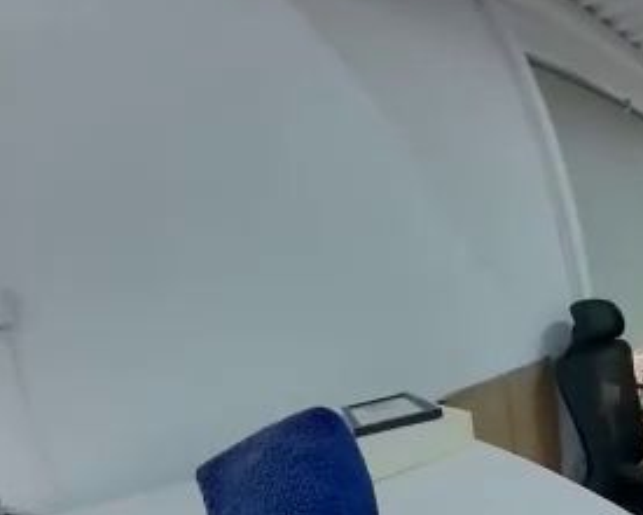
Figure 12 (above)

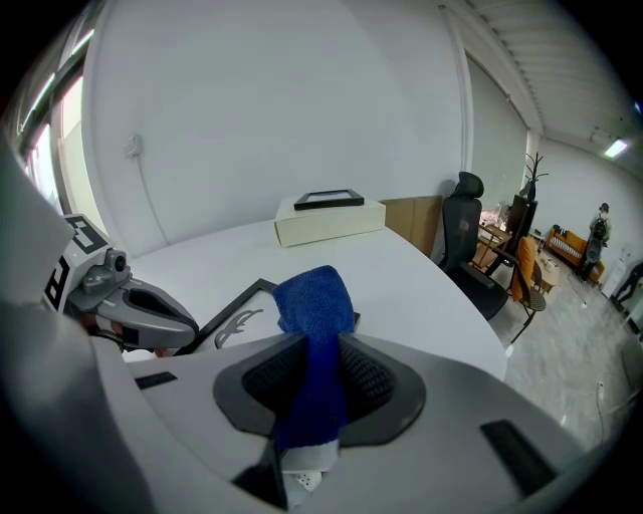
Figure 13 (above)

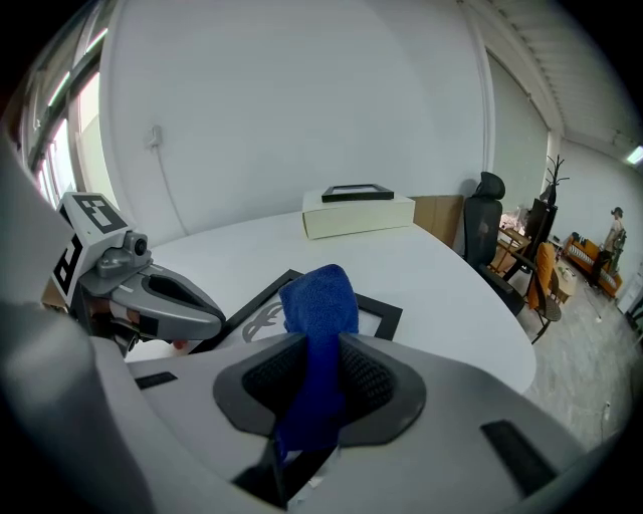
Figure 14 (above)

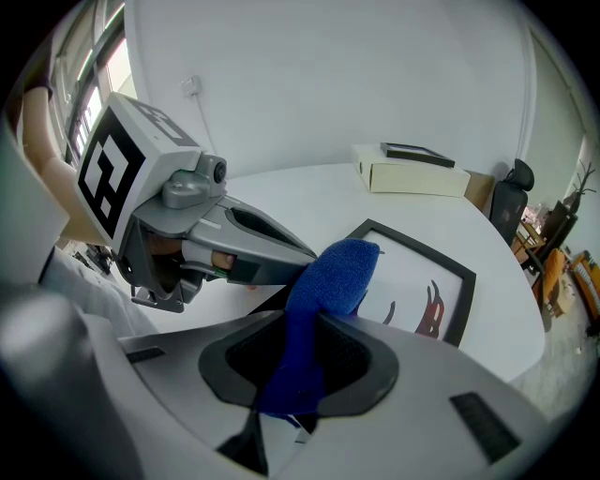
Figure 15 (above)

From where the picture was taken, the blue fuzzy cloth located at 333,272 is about 4.1 inches away.
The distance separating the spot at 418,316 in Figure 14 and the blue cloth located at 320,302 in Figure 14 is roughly 4.1 inches.
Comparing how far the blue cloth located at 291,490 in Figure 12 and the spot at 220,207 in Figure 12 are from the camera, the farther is the spot at 220,207 in Figure 12.
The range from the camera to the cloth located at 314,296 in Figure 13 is 4.8 inches.
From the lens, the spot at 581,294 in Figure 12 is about 52.0 inches away.
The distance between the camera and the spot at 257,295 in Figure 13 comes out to 7.4 inches.
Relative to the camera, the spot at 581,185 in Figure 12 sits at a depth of 72.4 inches.
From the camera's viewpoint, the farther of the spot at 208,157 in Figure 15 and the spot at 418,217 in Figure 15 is the spot at 418,217 in Figure 15.
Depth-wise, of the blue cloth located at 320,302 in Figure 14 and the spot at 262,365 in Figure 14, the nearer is the spot at 262,365 in Figure 14.
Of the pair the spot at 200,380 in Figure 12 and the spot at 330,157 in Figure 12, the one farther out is the spot at 330,157 in Figure 12.
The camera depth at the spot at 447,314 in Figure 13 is 5.3 inches.
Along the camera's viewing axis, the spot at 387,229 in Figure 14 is 12.0 inches out.
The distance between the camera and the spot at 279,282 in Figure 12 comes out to 34.7 inches.
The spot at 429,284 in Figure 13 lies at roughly 7.0 inches from the camera.
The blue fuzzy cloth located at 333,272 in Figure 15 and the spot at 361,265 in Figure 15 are 0.9 inches apart.
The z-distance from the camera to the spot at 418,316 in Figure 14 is 5.3 inches.
